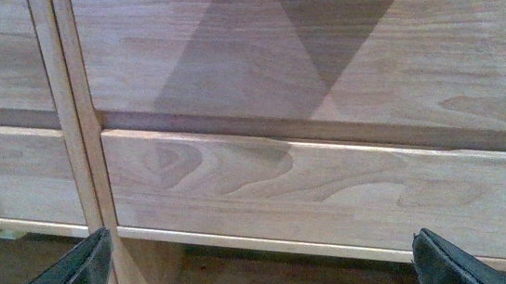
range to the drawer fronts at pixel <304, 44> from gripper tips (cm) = 26
